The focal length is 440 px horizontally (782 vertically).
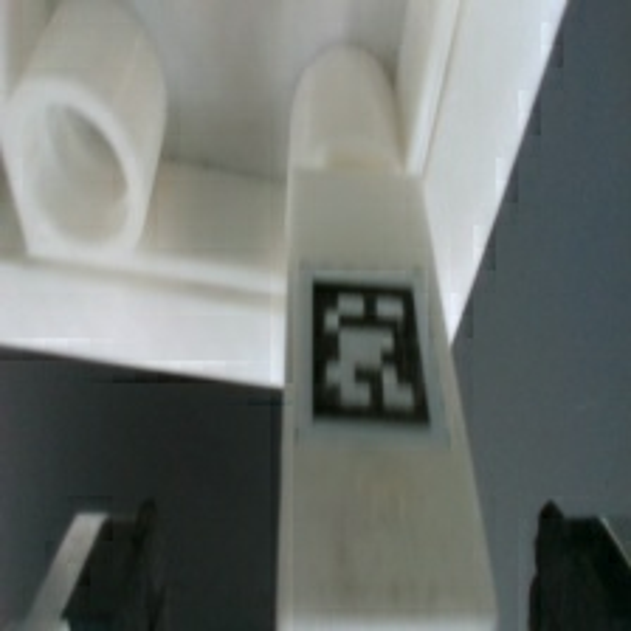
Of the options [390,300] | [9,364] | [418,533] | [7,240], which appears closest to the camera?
[418,533]

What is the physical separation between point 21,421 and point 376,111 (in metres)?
0.174

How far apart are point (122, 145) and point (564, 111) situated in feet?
0.413

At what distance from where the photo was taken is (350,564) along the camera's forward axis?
62mm

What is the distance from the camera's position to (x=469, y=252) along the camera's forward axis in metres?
0.120

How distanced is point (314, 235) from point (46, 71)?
6.2 cm

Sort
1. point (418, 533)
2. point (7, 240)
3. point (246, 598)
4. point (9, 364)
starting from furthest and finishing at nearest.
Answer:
point (246, 598) > point (9, 364) > point (7, 240) > point (418, 533)

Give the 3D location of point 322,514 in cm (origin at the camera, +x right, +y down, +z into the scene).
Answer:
(0.0, 1.7, 6.5)

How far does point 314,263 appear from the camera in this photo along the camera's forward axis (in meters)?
0.089

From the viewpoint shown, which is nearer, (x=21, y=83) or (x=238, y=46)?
(x=21, y=83)

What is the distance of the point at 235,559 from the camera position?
247 millimetres

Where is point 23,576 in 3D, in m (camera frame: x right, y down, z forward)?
(-0.167, 0.084, 0.250)

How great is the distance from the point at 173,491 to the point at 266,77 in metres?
0.138

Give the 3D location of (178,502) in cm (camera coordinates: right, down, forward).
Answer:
(-7.0, 5.4, 22.2)

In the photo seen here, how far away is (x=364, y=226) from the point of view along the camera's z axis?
95 mm

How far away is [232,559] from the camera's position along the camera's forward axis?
24.7 cm

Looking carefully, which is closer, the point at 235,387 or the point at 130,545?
the point at 130,545

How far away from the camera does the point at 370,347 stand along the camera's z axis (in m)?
0.080

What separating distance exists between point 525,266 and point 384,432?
11.3 cm

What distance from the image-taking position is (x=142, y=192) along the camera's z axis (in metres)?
0.112

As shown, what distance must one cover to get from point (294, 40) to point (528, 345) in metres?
0.119

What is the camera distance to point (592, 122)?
138mm

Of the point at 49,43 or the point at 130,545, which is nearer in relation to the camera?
the point at 130,545
